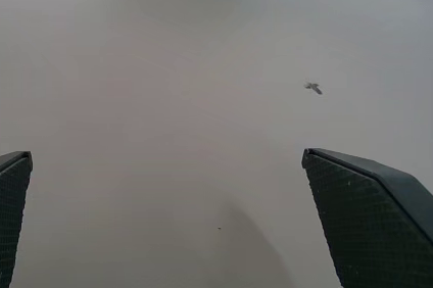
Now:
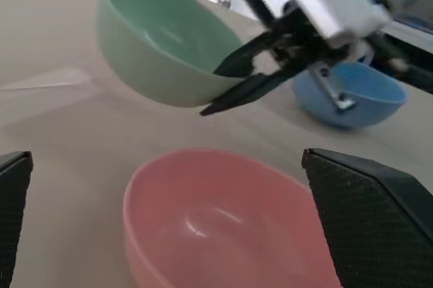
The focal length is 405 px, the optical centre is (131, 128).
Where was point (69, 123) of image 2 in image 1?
out of view
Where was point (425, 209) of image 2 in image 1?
on the gripper
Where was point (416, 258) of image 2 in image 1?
on the gripper
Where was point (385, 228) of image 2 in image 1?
on the gripper
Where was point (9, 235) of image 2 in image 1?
on the gripper
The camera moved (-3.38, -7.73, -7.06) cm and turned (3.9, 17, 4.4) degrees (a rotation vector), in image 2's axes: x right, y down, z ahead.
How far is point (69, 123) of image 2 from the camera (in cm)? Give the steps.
Match in image 1: out of view, so can't triangulate
Depth ≈ 35.4 cm
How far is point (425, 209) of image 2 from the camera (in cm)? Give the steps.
Match in image 1: it moves with the camera, so can't triangulate
Depth ≈ 6.6 cm
